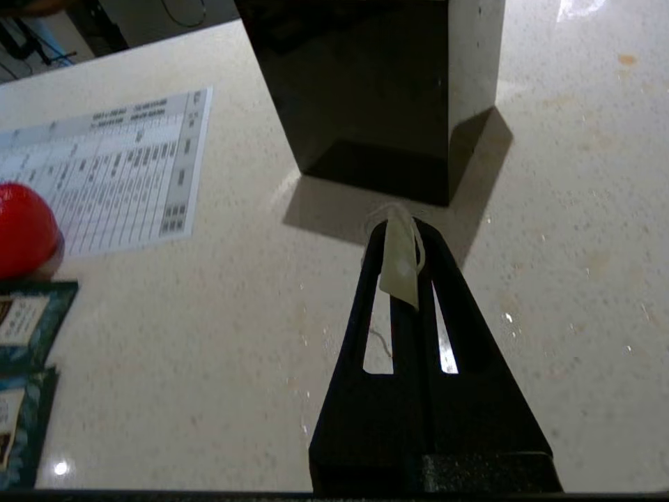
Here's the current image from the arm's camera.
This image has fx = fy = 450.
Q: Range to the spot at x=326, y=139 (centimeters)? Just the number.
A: 33.1
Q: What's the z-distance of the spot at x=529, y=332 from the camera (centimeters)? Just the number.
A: 26.2
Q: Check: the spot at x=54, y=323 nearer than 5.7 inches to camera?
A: No.
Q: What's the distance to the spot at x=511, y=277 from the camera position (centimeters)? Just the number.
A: 28.7
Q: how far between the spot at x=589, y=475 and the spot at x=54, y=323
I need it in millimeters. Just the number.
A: 344
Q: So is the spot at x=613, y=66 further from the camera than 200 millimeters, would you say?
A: Yes.
